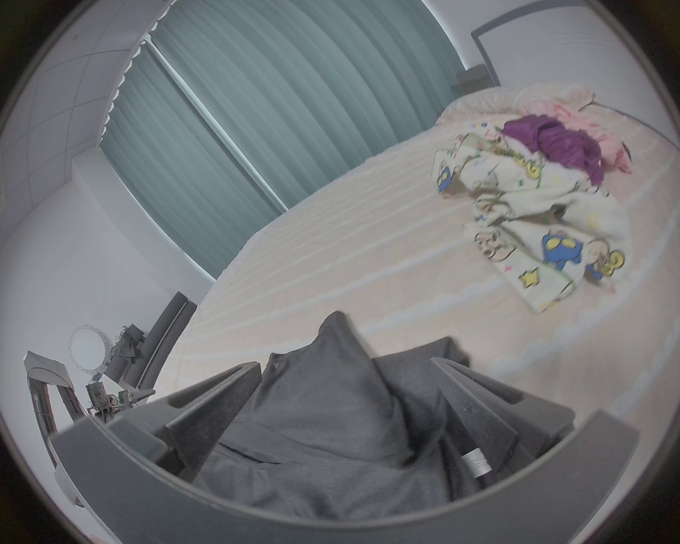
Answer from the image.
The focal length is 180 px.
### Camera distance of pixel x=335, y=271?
32.3 centimeters

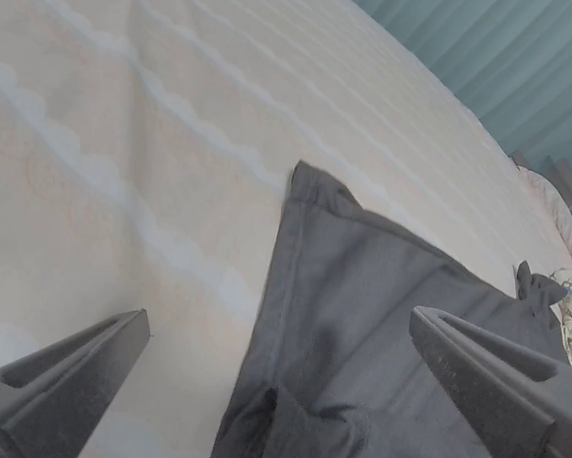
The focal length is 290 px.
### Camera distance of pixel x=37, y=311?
8.4 centimeters

